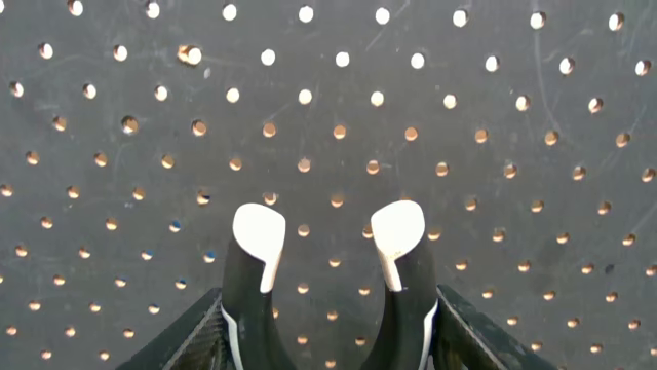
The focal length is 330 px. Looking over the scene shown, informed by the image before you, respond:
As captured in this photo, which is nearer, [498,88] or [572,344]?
[498,88]

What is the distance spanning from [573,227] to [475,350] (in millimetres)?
99

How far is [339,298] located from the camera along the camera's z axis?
140 millimetres

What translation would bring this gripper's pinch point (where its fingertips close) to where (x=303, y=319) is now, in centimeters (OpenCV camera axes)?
(-0.8, 2.2, 4.7)

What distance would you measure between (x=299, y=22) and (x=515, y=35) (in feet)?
0.242

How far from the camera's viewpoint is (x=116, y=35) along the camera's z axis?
113 mm

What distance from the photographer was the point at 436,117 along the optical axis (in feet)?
0.393

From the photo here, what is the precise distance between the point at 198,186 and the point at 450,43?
0.104 metres

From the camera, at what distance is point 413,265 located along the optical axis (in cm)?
7.4

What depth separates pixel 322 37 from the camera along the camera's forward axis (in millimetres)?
112

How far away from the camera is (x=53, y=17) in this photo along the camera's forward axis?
4.38 inches

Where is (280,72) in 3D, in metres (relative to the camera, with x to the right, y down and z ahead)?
(-0.014, -0.039, 0.116)

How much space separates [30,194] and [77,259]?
3.1 cm

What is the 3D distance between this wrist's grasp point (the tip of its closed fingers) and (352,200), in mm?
45

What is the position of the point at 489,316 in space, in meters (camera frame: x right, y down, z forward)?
(0.072, 0.056, 0.142)

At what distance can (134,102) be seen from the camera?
0.119 metres

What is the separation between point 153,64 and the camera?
0.377ft

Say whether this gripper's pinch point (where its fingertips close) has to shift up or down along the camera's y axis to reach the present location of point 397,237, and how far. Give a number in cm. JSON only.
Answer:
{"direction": "up", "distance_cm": 2.4}

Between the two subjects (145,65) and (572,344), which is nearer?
(145,65)

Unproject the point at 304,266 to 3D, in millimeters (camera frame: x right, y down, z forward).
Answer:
(-7, 33, 136)

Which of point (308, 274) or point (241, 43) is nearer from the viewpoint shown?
point (241, 43)

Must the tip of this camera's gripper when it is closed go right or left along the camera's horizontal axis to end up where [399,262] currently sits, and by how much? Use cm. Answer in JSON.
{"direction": "right", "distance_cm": 1.7}

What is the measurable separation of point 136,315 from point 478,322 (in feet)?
0.454

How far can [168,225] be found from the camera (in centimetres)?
13.2
